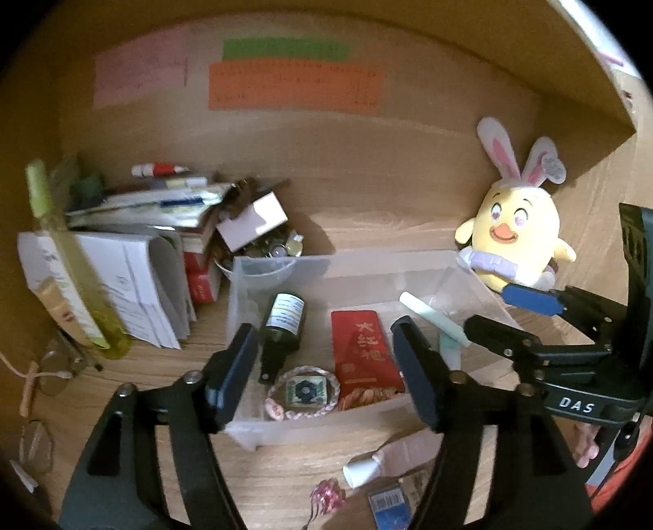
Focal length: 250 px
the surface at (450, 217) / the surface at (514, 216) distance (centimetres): 12.5
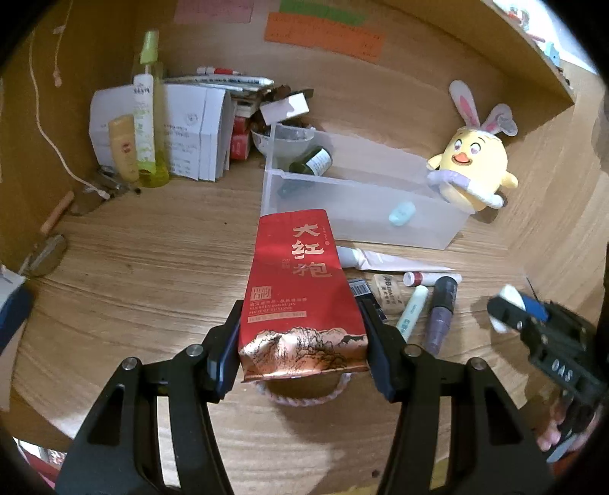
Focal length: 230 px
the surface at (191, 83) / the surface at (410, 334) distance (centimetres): 38.7
